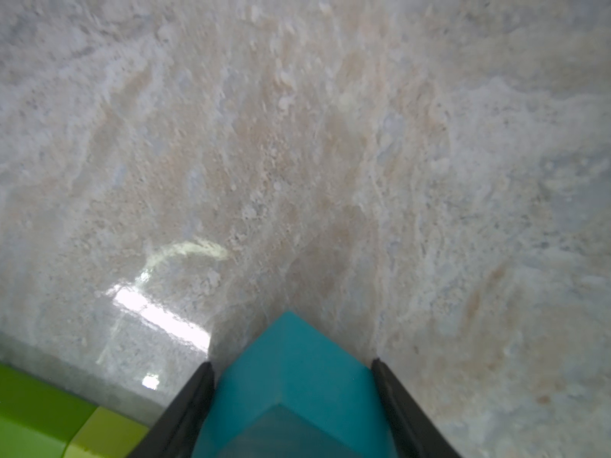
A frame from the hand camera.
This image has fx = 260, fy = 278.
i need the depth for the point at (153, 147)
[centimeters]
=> 8.3 cm
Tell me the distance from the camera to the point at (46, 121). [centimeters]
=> 7.9 cm
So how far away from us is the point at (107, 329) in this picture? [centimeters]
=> 9.4 cm
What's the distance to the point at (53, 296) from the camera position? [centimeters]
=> 9.0 cm
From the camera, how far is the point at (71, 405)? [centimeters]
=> 9.1 cm
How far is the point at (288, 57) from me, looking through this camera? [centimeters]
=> 8.1 cm
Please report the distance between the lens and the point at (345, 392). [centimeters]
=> 7.2 cm
